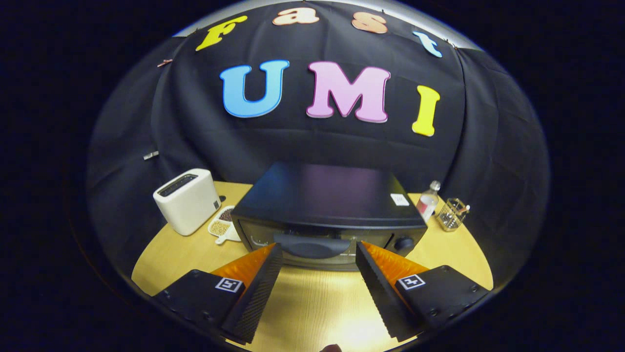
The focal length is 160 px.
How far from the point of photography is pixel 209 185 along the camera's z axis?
42.4 cm

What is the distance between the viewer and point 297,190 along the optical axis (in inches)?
10.90

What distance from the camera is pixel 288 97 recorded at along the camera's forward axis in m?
0.63

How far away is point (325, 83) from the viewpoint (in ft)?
1.95

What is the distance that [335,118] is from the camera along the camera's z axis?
2.232ft

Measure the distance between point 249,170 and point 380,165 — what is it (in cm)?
69.9

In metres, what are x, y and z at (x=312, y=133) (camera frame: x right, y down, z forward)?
(-0.021, -0.264, 0.718)

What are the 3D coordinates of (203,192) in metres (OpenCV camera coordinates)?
(-0.346, 0.035, 0.400)

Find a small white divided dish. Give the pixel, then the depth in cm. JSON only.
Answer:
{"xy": [223, 226], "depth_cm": 39.0}

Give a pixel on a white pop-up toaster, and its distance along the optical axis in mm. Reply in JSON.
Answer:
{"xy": [188, 200], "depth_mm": 335}

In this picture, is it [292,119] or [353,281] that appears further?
[292,119]

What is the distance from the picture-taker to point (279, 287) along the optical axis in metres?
0.24

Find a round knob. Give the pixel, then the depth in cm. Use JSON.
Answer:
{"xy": [404, 243], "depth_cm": 20.2}

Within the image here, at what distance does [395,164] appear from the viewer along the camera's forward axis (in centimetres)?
78.7

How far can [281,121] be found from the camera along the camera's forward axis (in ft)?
2.26

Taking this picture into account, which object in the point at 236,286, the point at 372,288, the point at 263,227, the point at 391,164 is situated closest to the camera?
the point at 236,286

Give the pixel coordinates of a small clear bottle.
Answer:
(427, 200)

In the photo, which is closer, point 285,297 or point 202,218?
point 285,297

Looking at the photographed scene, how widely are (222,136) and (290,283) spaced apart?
0.82 m

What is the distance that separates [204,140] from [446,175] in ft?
5.01

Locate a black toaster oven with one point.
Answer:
[320,205]

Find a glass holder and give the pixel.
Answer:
(451, 214)

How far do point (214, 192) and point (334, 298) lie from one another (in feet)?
1.60
